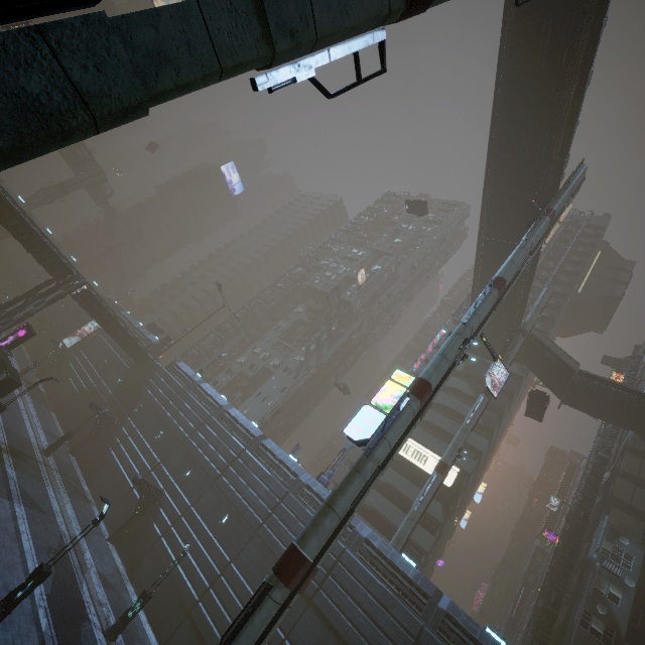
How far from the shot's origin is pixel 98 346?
46.9m

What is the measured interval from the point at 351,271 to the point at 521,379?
3552 cm

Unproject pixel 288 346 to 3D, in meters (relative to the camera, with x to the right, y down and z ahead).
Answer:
(-6.10, 4.28, 58.25)

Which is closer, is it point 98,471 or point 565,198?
point 565,198

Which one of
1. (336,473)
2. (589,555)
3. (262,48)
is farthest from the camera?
(336,473)

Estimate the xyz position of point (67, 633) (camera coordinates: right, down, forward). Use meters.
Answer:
(-12.63, 15.36, 15.94)

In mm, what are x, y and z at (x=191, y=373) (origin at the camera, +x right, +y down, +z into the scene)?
(-15947, 6219, 39406)

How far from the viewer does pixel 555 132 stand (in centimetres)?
2389

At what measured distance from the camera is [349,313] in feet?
195

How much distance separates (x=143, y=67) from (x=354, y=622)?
26.8m

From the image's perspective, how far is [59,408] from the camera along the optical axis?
129ft

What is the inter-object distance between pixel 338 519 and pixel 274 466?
16.9m

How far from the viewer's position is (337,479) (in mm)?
37188

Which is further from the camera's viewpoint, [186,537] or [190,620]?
[186,537]

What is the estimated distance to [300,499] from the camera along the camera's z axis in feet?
86.0

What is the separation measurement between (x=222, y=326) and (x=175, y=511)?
40.4 meters

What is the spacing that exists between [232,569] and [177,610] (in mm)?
4211

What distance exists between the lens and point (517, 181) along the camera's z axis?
2762 centimetres

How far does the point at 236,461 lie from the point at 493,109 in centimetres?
3685

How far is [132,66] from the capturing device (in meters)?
3.54

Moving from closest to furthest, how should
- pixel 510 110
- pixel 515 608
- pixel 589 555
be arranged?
1. pixel 510 110
2. pixel 589 555
3. pixel 515 608

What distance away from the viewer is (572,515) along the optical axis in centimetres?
3447

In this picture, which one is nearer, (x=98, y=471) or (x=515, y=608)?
(x=98, y=471)
